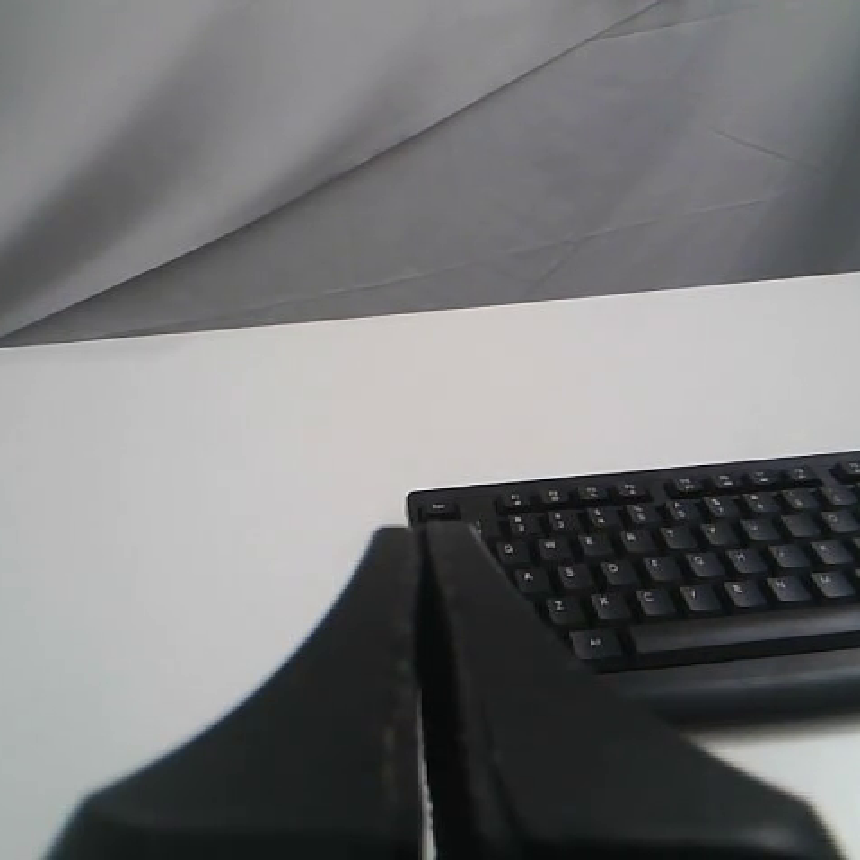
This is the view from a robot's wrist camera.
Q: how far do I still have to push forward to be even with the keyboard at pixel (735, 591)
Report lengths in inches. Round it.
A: 8in
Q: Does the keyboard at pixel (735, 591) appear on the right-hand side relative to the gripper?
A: Yes
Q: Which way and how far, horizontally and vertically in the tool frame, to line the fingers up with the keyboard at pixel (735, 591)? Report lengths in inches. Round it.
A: Right: 5in; down: 5in
